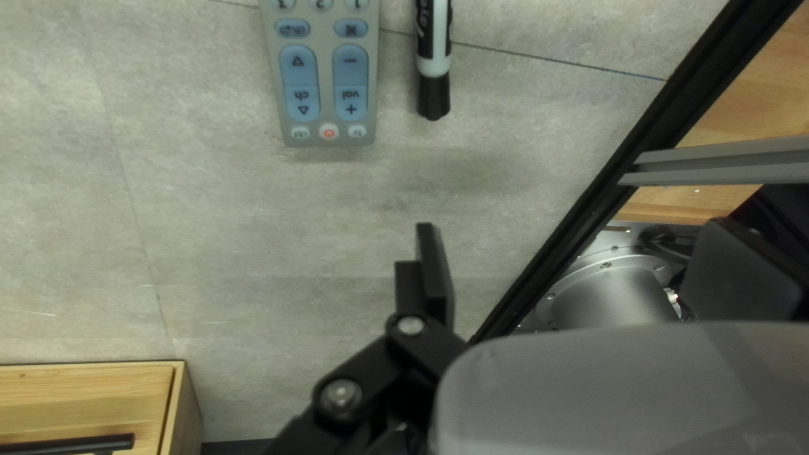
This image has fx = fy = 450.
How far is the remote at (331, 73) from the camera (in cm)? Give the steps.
Real size ≈ 4.6 cm
Edge pixels: (271, 73), (376, 73)
Apparent size = 376 - 271 = 105 px
Distance = focal length × real size / apparent size = 450 × 4.6 / 105 = 19.7 cm
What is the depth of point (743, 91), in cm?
27.0
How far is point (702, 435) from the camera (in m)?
0.064
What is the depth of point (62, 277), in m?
0.321
